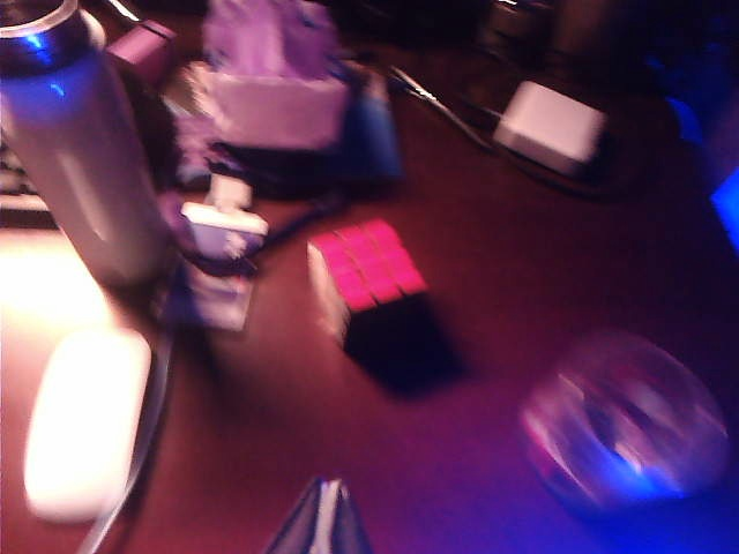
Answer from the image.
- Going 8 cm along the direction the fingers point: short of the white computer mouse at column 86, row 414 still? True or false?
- True
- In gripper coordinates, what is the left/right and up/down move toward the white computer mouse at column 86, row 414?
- 0.170 m to the left, then 0.147 m down
